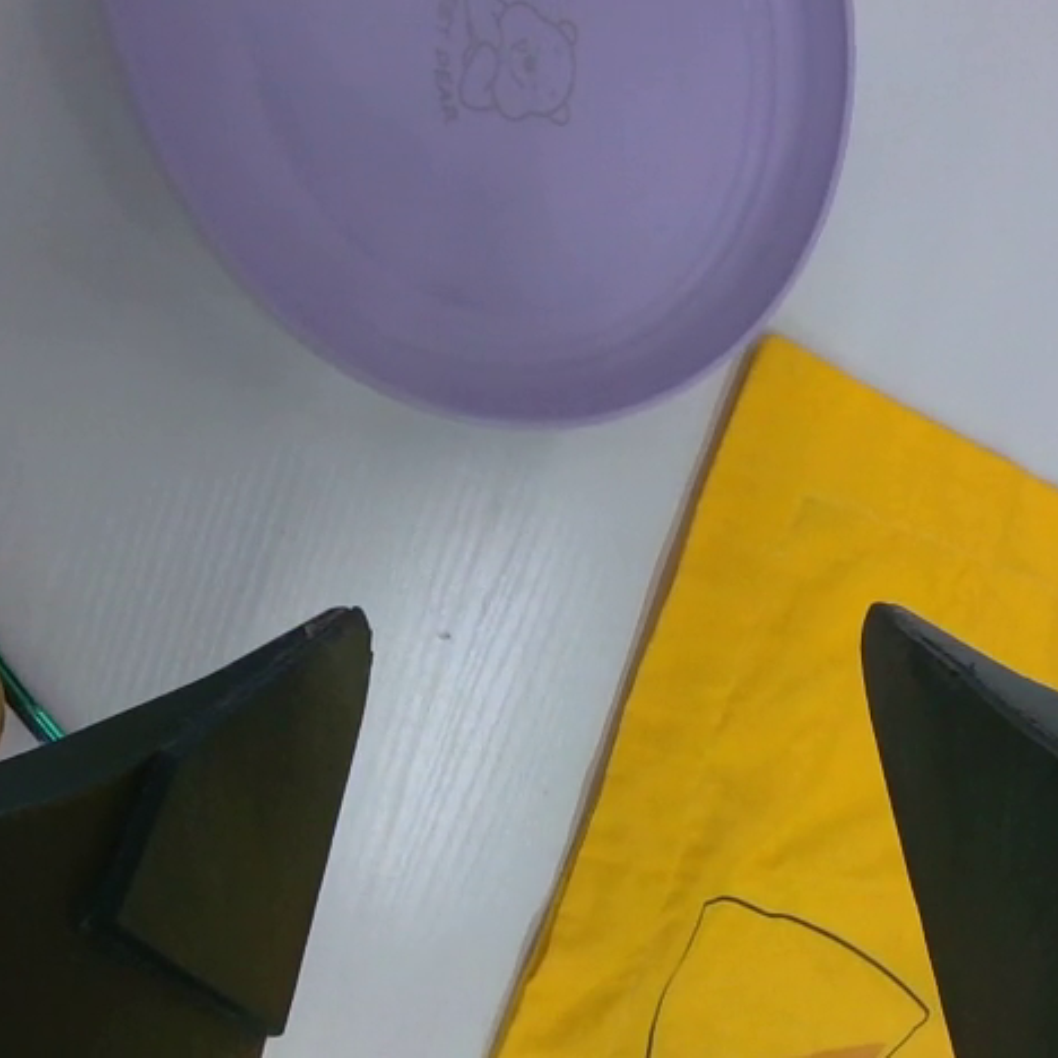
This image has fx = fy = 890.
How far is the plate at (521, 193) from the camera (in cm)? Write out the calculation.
Real span ≈ 17.9 cm
Opposite edges: (184, 197), (828, 197)
Span in pixels = 828 - 184 = 644 px
Depth = focal length · real span / span in pixels = 890 · 17.9 / 644 = 24.7 cm
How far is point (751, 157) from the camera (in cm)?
27.7
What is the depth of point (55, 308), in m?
0.199
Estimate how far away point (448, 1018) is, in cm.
28.4
